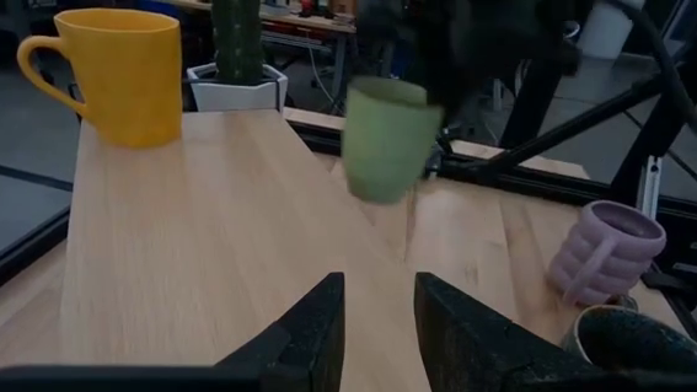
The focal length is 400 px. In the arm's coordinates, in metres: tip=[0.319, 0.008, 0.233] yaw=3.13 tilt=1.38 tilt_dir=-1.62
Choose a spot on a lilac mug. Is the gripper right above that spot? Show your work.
Lilac mug: pixel (615, 240)
Spot straight below the gripper: below the picture
Error right in the picture ≈ 0.285 m
Error up in the picture ≈ 0.258 m
Picture right, in the arm's axes = (cos(yaw), sin(yaw)) = (cos(3.13), sin(3.13)) = (-1.000, 0.012)
Picture up, in the arm's axes = (-sin(yaw), cos(yaw)) = (-0.012, -1.000)
Move = error right × picture right + error up × picture up = 0.285 × (-1.000, 0.012) + 0.258 × (-0.012, -1.000) = (-0.288, -0.255) m
New position = tip + move = (0.319, 0.008) + (-0.288, -0.255) = (0.031, -0.247) m
Length of the move = √((-0.288)² + (-0.255)²) = 0.385 m
Lined up (within 0.02 m)? 0.385 ≥ 0.02, so no
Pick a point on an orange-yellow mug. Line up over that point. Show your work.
Orange-yellow mug: pixel (118, 43)
Spot straight below the gripper: below the picture
Error right in the picture ≈ -0.186 m
Error up in the picture ≈ 0.239 m
Picture right, in the arm's axes = (cos(yaw), sin(yaw)) = (cos(3.13), sin(3.13)) = (-1.000, 0.012)
Picture up, in the arm's axes = (-sin(yaw), cos(yaw)) = (-0.012, -1.000)
Move = error right × picture right + error up × picture up = -0.186 × (-1.000, 0.012) + 0.239 × (-0.012, -1.000) = (0.183, -0.241) m
New position = tip + move = (0.319, 0.008) + (0.183, -0.241) = (0.502, -0.233) m
Length of the move = √(0.183² + (-0.241)²) = 0.303 m
Lined up before moving (within 0.02 m)? 0.303 ≥ 0.02, so no
